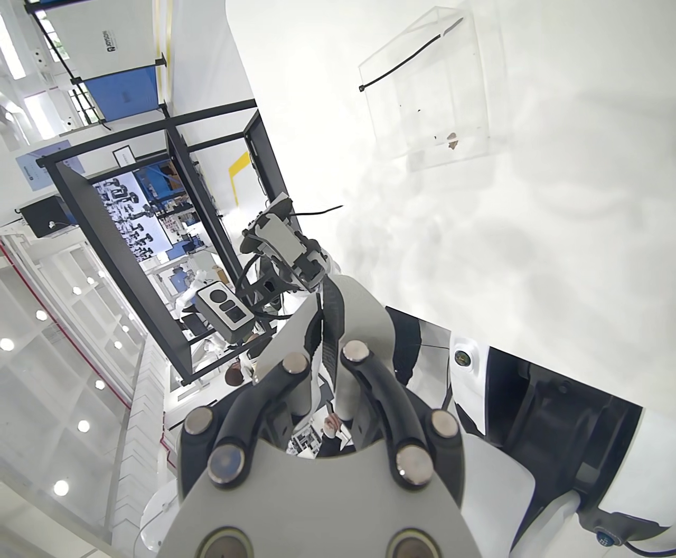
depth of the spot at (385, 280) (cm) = 44
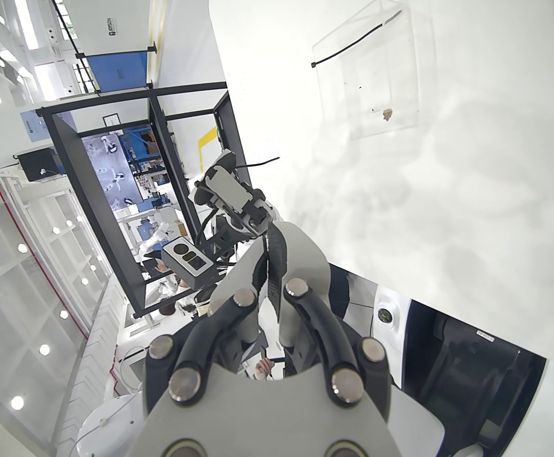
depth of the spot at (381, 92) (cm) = 24
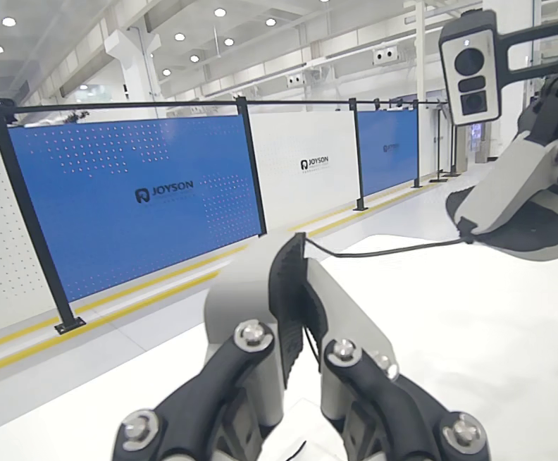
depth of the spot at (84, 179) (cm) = 189
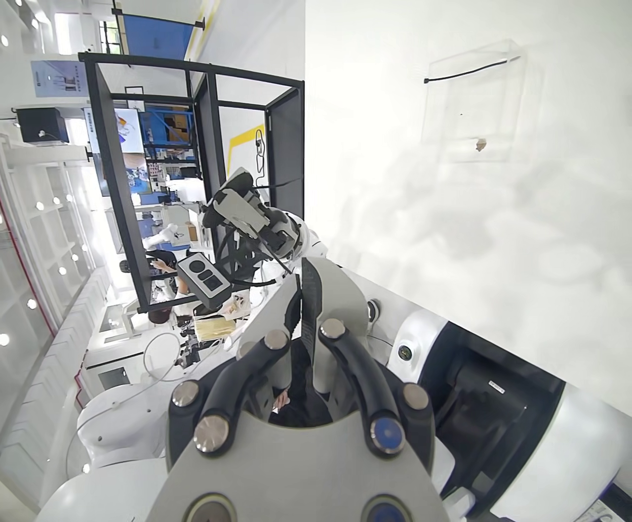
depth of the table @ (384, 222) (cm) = 43
